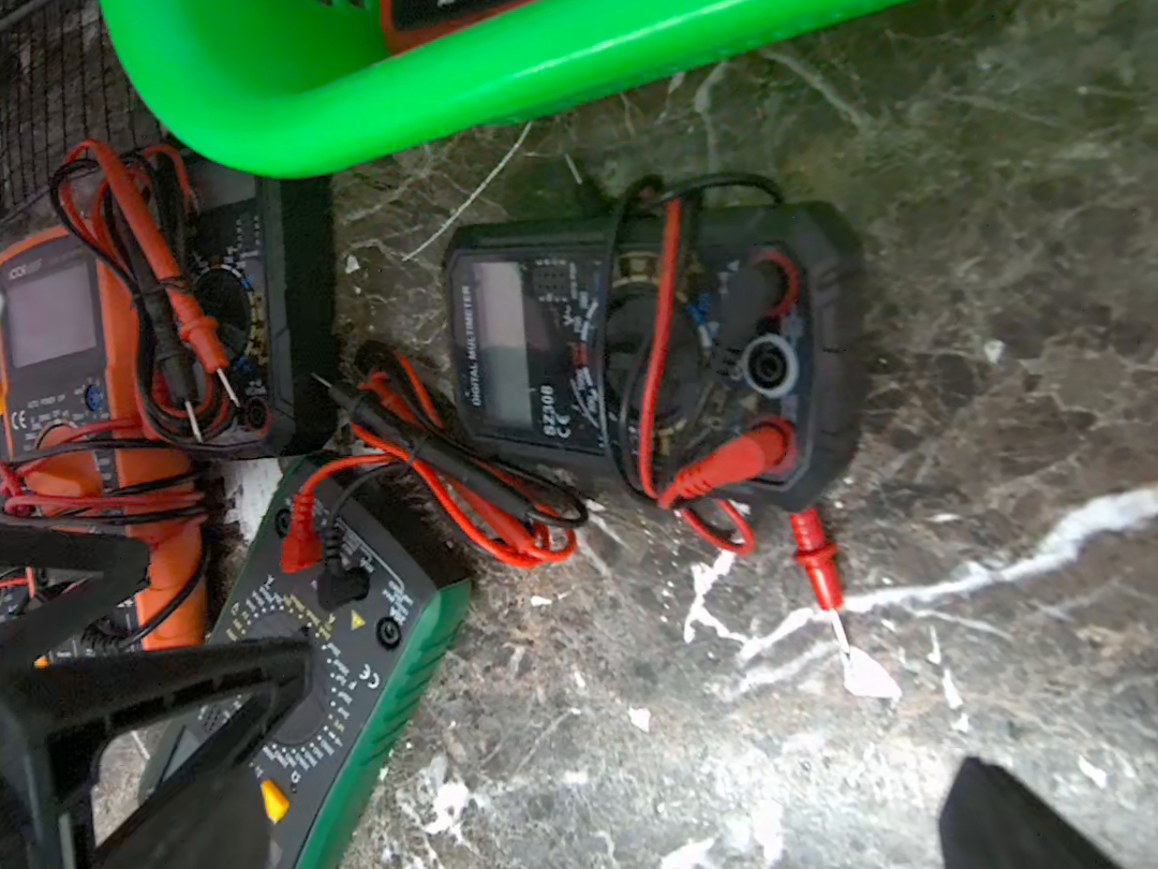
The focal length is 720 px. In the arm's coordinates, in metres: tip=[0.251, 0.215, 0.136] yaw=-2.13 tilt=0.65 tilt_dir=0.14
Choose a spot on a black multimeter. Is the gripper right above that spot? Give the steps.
Black multimeter: pixel (651, 353)
Where the gripper would land: (795, 593)
Offset right in the picture ≈ -0.022 m
Offset up in the picture ≈ 0.062 m
Picture right, in the arm's axes = (cos(yaw), sin(yaw)) = (cos(-2.13), sin(-2.13)) = (-0.531, -0.848)
Picture up, in the arm's axes = (-sin(yaw), cos(yaw)) = (0.848, -0.531)
Move = offset right · picture right + offset up · picture up = -0.022 · (-0.531, -0.848) + 0.062 · (0.848, -0.531) = (0.064, -0.014) m
Target = tip + move = (0.251, 0.215) + (0.064, -0.014) = (0.315, 0.201) m
Distance to move = √(0.064² + (-0.014)²) = 0.066 m
Lined up (within 0.02 m)? 0.066 ≥ 0.02, so no
